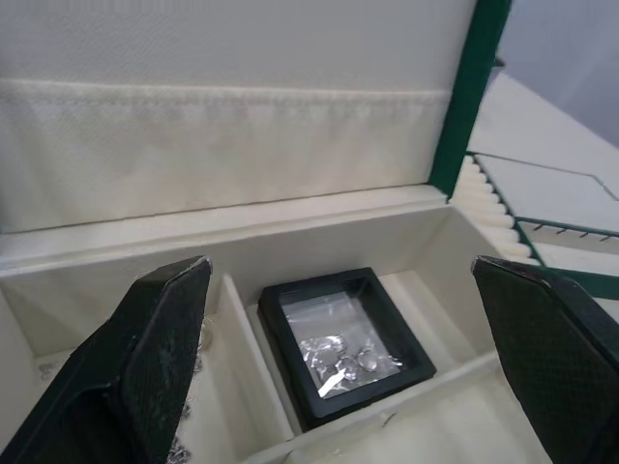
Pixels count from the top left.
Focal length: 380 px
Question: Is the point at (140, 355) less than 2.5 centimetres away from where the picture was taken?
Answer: No

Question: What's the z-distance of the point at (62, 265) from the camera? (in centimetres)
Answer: About 13.8 centimetres

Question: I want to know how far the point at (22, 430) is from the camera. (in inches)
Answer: About 2.1 inches

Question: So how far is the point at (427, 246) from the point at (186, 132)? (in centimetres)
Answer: About 16.2 centimetres

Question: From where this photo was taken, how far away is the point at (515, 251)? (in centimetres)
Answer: About 28.2 centimetres

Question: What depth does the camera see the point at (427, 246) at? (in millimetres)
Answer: About 245 millimetres

